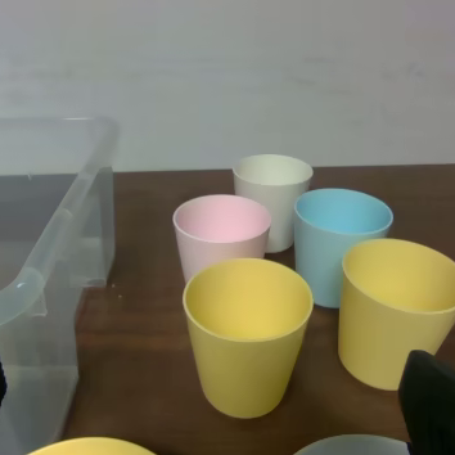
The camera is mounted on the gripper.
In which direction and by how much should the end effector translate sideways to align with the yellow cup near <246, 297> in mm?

Looks like 33 millimeters right.

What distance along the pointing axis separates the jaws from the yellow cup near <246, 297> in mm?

It's 167 millimeters.

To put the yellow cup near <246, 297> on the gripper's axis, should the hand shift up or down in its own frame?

Move down.

